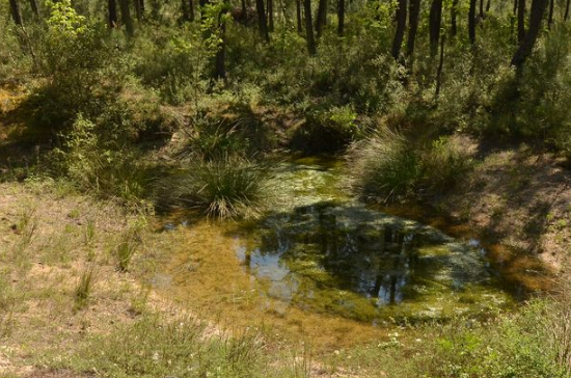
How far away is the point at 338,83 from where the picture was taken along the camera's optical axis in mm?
17164

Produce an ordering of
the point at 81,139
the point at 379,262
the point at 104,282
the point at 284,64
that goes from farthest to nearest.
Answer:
the point at 284,64
the point at 81,139
the point at 379,262
the point at 104,282

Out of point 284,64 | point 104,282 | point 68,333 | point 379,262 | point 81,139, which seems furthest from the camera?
point 284,64

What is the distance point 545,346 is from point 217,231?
251 inches

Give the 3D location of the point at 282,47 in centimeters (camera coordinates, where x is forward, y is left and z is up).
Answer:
(1994, 9, 529)

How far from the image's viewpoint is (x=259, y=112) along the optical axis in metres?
16.1

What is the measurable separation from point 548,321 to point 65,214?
7.67 metres

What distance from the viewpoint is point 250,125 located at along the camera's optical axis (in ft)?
50.8

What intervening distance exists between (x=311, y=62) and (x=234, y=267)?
10925 millimetres

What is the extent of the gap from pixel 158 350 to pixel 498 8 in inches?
1415

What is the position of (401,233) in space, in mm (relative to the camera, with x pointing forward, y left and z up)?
(10430, -2269, -862)

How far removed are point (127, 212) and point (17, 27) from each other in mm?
8226

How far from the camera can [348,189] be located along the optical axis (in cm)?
1257

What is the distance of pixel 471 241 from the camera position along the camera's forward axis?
10.1 m

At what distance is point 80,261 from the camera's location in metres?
7.95

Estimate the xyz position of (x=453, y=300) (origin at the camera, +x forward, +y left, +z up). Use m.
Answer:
(7.94, -2.50, -1.66)

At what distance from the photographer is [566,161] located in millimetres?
11062

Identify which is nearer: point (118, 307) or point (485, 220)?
point (118, 307)

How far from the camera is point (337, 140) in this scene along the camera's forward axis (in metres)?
15.4

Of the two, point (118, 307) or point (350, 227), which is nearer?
point (118, 307)

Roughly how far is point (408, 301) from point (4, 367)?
5.38 meters

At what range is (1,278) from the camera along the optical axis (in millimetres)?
6722
